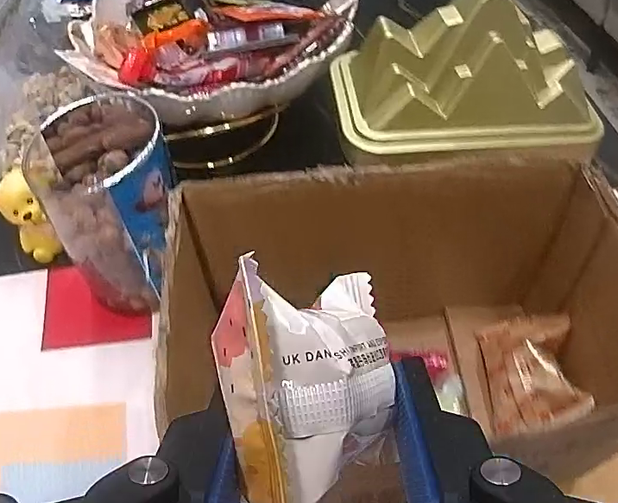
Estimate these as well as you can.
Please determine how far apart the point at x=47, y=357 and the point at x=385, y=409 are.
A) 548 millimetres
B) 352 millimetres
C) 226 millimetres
B)
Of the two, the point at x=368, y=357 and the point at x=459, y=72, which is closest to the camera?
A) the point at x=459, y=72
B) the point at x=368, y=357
B)
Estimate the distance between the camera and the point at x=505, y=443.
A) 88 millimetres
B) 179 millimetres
B)
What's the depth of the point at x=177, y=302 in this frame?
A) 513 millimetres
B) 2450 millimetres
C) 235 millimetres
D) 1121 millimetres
C)
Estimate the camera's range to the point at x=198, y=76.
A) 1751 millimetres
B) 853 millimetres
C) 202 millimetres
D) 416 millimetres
D)
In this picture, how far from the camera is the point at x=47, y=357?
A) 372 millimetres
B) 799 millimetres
A)
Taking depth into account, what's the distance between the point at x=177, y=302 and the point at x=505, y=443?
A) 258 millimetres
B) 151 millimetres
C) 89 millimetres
B)
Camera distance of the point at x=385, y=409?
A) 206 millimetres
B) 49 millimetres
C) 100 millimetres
C)
